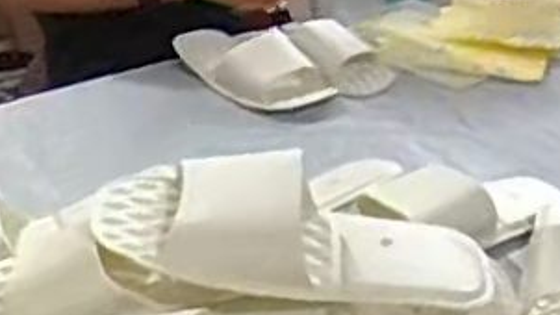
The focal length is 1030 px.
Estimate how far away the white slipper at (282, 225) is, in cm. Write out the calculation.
Opposite edges: (90, 225), (484, 252)
Actual size parallel to the image plane ≈ 27.3 cm
Size in pixels = √((484 - 90)² + (252 - 225)²) = 395 px
Depth = focal length × actual size / size in pixels = 1030 × 27.3 / 395 = 71.2 cm
